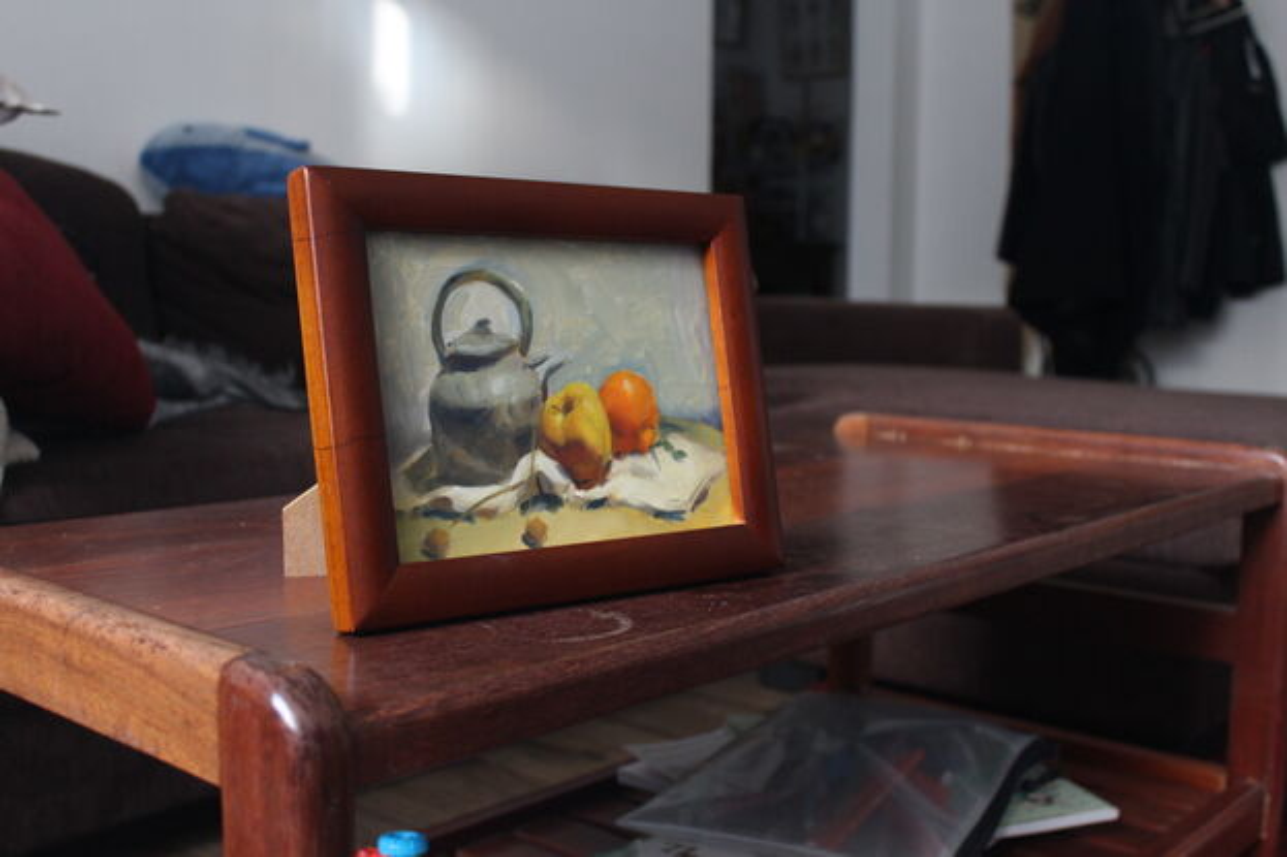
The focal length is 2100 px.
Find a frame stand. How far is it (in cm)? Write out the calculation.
Pixel: (302, 537)
Opposite edges: (302, 577), (304, 492)
Span in the image = sqrt((304 - 302)^2 + (577 - 492)^2) = 85 px
Physical span ≈ 4.7 cm
Distance = focal length * physical span / span in the image = 2100 * 4.7 / 85 = 116.1 cm
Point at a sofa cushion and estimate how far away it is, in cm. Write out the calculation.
Pixel: (228, 275)
Opposite edges: (176, 191), (296, 370)
Span in the image = sqrt((296 - 176)^2 + (370 - 191)^2) = 216 px
Physical span ≈ 28.1 cm
Distance = focal length * physical span / span in the image = 2100 * 28.1 / 216 = 273.2 cm
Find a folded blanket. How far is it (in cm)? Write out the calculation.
Pixel: (213, 381)
Opposite edges: (147, 368), (304, 395)
Span in the image = sqrt((304 - 147)^2 + (395 - 368)^2) = 159 px
Physical span ≈ 18.6 cm
Distance = focal length * physical span / span in the image = 2100 * 18.6 / 159 = 245.7 cm
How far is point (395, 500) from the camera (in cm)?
106.2
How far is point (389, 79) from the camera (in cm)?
357.4
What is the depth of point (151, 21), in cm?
306.2
